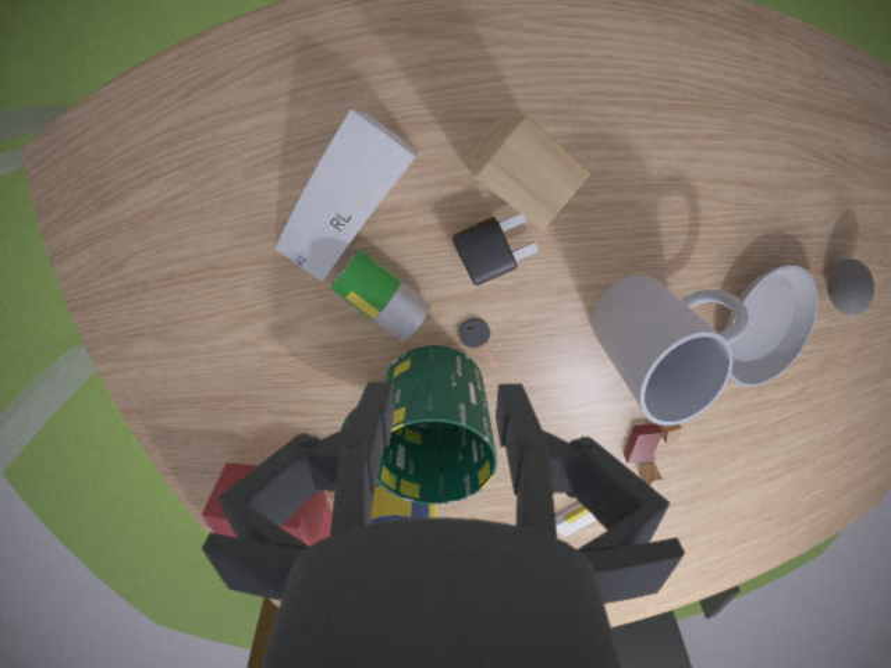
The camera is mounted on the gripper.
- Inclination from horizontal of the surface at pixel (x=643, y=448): 0 degrees
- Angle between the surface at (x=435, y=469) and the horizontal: 89 degrees
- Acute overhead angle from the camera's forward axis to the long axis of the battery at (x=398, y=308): 47 degrees
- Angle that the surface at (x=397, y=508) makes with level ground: 90 degrees
